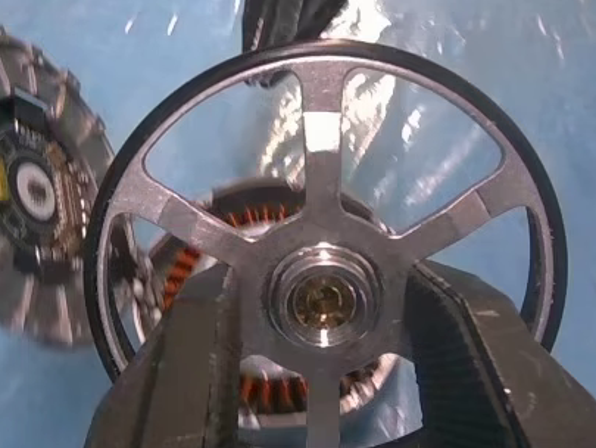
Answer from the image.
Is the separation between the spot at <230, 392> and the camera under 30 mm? No
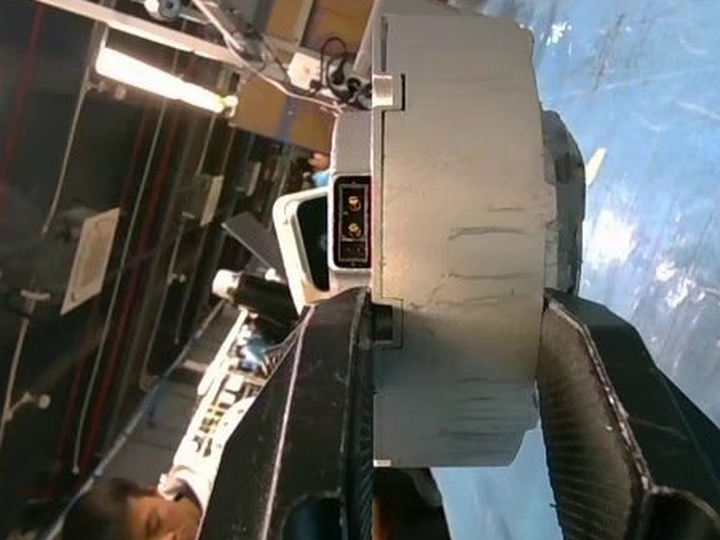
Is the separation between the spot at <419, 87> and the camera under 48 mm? No
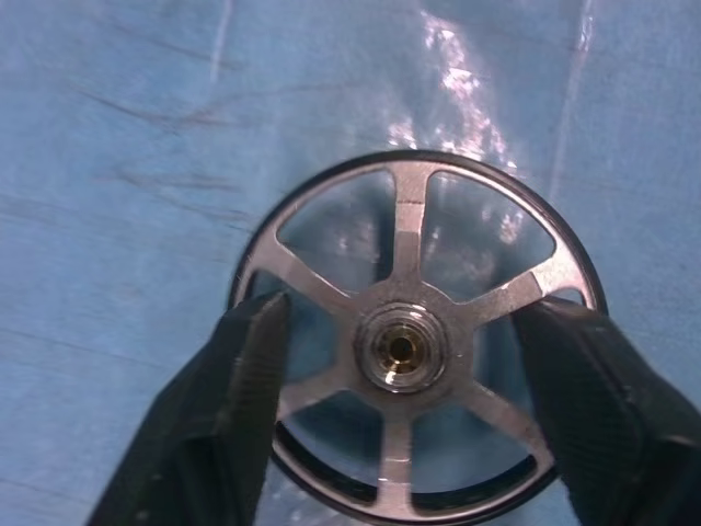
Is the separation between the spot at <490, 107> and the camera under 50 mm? No
